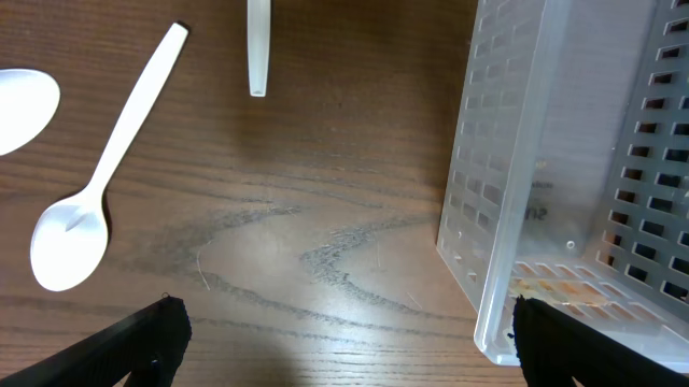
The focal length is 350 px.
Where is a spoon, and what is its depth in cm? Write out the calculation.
Location: (29, 89)
Edges: (30, 70), (30, 139)
Span in pixels = 139 - 70 = 69 px
Actual span ~ 3.5 cm
Depth = focal length * actual span / span in pixels = 350 * 3.5 / 69 = 17.8 cm
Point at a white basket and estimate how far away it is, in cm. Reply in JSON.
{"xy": [563, 234], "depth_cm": 22.4}
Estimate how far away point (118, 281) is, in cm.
20.4
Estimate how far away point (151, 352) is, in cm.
8.0
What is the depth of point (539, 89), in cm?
11.6
